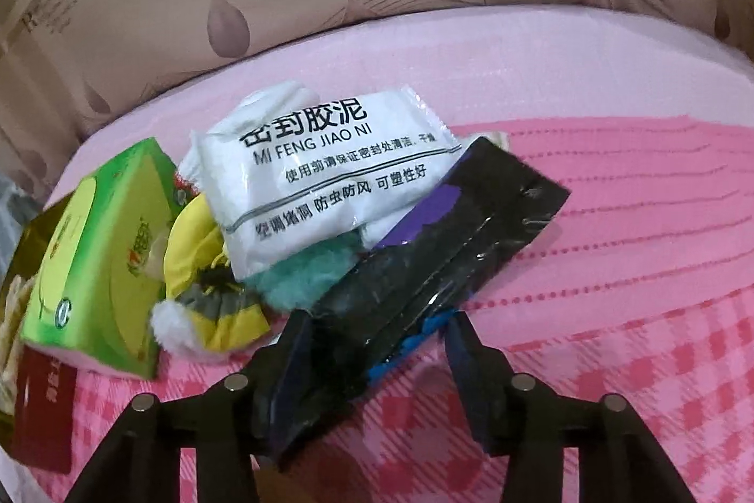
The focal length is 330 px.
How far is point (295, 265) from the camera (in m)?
0.122
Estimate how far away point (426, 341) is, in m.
0.125
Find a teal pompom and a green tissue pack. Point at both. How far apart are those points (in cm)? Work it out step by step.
Teal pompom: pixel (298, 281), depth ≈ 12.3 cm
Green tissue pack: pixel (105, 223), depth ≈ 12.8 cm
Gap in the image plane ≈ 11.2 cm
Depth gap = 12.8 - 12.3 = 0.5 cm
Total distance = sqrt(gap in the image plane^2 + depth gap^2) = sqrt(11.2^2 + 0.5^2) = 11.2 cm
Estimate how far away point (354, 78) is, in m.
0.251
